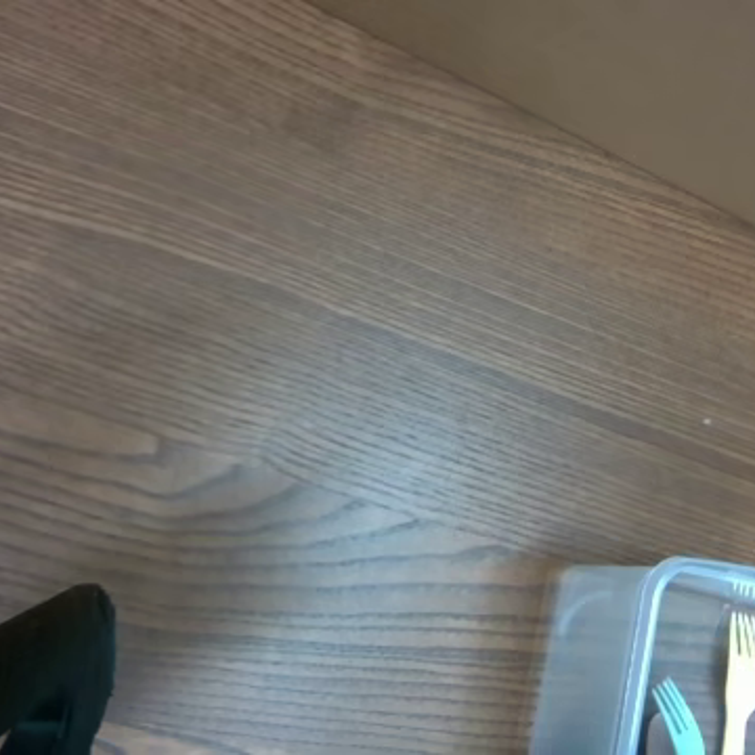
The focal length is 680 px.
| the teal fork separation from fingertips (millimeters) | 356 |
